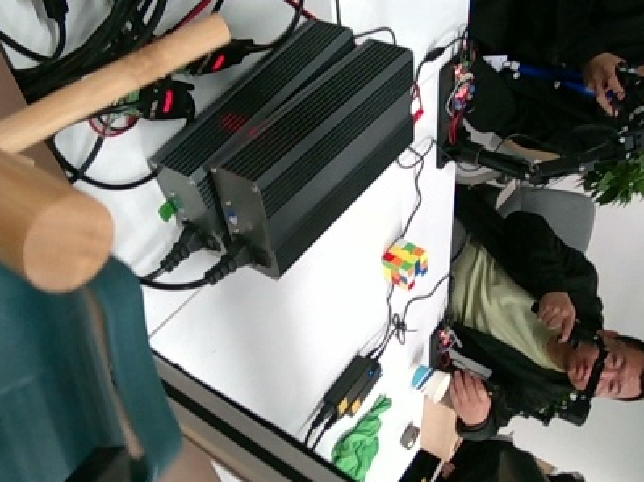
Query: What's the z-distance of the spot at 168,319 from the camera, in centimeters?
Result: about 67.3 centimeters
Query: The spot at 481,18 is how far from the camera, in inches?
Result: about 54.4 inches
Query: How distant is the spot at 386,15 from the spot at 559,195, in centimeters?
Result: about 145.2 centimeters
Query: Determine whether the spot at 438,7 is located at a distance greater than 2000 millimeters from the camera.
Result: nope
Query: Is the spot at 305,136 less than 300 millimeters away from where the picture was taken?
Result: nope
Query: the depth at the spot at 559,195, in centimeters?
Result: about 205.2 centimeters
